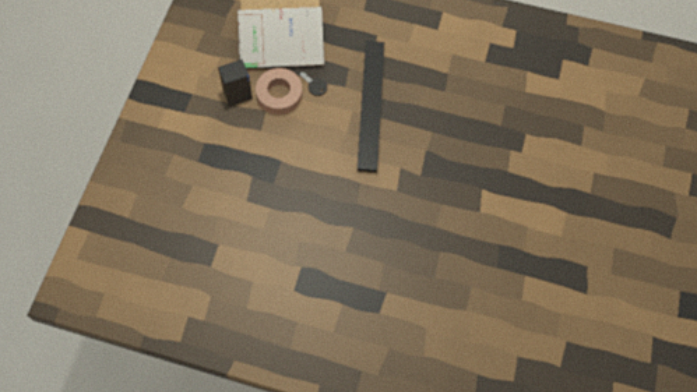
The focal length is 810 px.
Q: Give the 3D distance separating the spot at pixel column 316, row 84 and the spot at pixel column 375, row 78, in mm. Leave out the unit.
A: 81
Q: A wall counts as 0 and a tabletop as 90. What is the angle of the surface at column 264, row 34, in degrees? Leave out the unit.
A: 63
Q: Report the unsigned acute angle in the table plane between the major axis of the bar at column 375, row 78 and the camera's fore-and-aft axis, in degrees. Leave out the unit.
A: 1
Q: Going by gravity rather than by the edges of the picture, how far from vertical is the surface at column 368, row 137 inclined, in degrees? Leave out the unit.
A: 90
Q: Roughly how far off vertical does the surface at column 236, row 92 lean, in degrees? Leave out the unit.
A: 0
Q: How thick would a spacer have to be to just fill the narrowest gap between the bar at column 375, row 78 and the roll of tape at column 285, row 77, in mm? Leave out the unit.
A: 81
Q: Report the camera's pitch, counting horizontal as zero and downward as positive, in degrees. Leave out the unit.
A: 67
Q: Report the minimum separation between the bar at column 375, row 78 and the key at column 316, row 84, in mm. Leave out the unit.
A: 47
